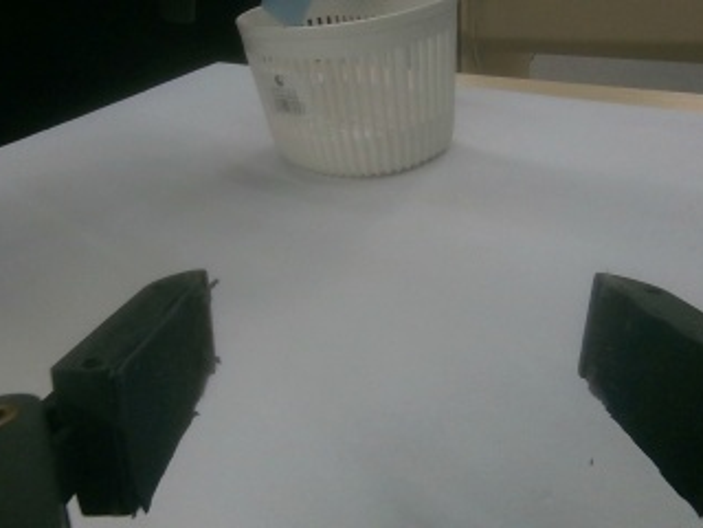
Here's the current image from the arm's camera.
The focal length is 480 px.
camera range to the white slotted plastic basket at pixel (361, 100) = 30.3 cm
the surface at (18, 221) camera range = 35.8 cm
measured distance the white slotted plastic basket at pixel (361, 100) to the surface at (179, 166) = 17.9 cm
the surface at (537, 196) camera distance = 28.9 cm
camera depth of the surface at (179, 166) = 39.7 cm
